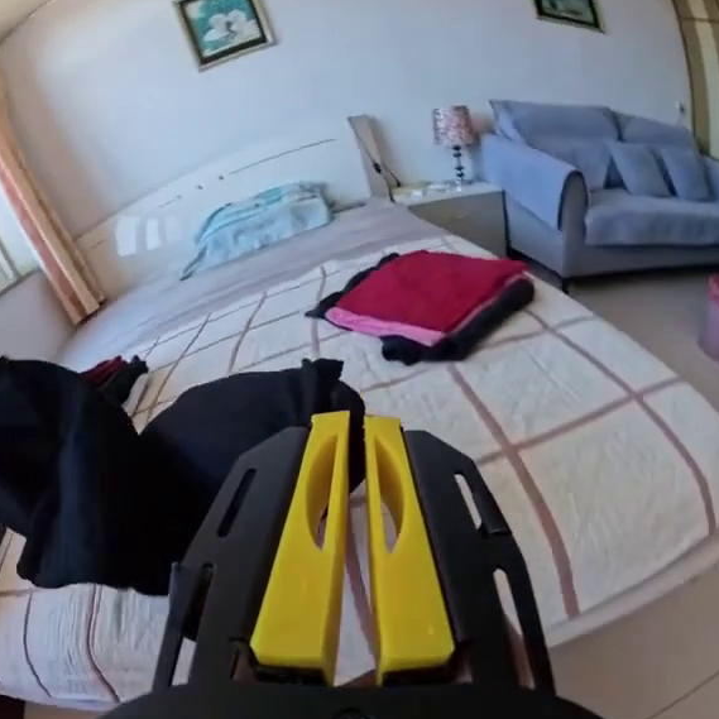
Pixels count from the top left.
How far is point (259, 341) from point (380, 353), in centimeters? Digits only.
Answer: 33.6
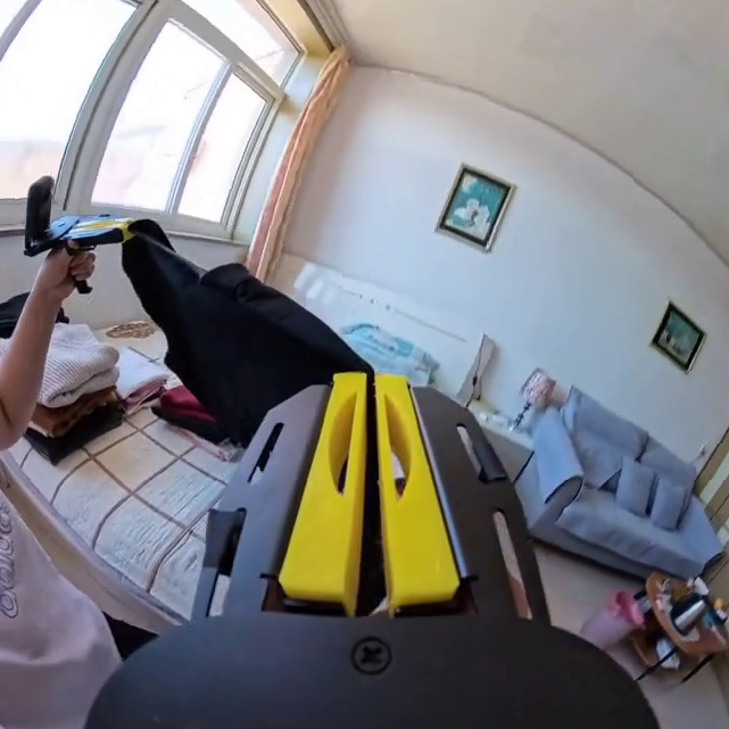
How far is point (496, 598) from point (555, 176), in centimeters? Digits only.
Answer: 327.0
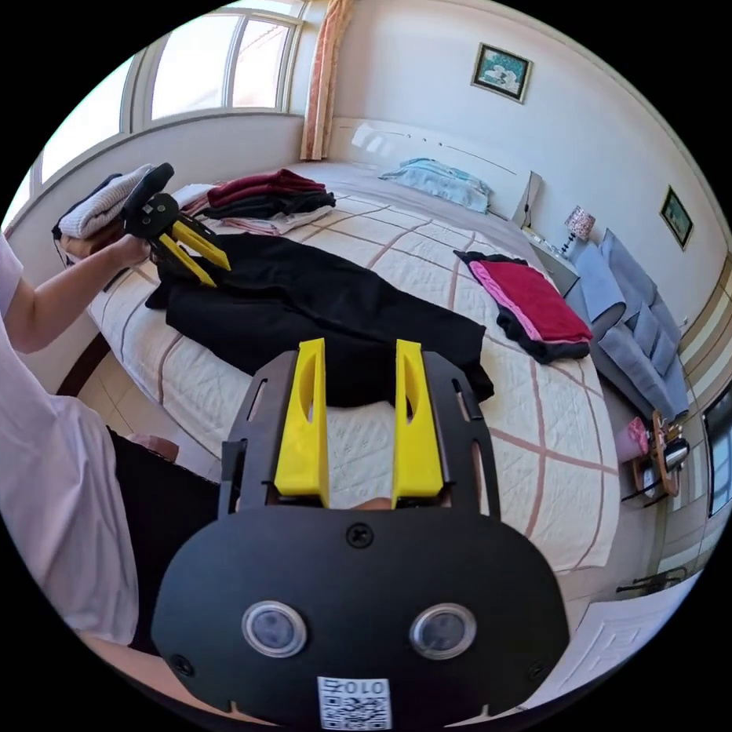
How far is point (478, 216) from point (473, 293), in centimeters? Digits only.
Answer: 117.3
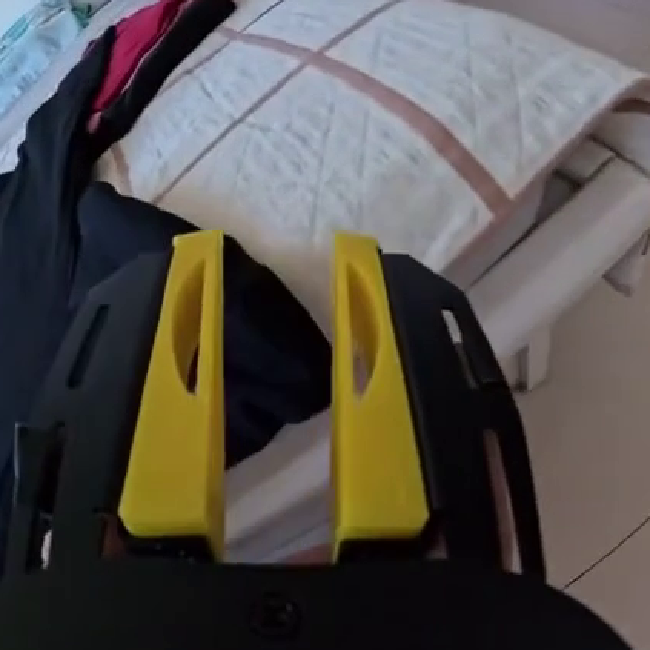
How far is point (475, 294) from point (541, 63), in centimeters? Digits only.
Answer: 17.1
